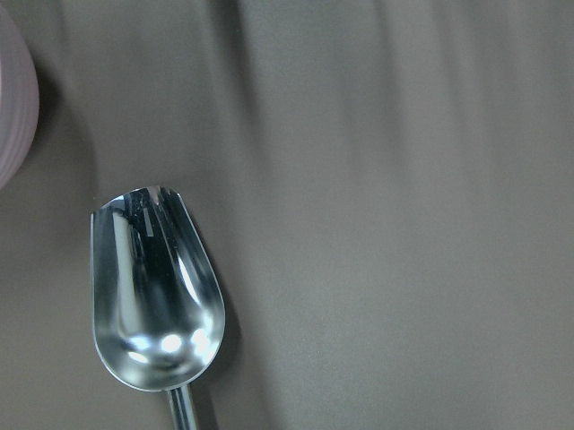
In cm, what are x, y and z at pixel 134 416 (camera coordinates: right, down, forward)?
(-12.7, 16.8, 34.3)

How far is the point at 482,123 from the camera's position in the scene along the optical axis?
31.4 cm

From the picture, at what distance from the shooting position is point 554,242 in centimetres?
32.0

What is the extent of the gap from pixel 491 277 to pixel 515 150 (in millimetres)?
99

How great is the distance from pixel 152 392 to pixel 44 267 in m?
0.135

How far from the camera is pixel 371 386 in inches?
13.15

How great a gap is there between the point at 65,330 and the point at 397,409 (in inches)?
10.96

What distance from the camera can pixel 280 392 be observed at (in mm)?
337

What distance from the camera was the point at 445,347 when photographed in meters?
0.329

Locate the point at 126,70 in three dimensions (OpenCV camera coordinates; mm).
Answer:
(-125, -111, 320)

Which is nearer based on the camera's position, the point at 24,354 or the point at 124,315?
the point at 124,315

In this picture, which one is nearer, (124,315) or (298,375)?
(124,315)

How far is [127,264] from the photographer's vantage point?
308 mm

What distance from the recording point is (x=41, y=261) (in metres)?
0.335

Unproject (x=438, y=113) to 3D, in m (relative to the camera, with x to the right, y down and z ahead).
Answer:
(0.114, -0.076, 0.314)

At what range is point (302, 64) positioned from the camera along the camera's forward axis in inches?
12.40

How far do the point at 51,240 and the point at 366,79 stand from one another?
279mm

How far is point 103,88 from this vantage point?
32.2 centimetres

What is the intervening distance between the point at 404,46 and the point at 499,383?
275 mm

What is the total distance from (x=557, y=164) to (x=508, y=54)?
9.1 centimetres
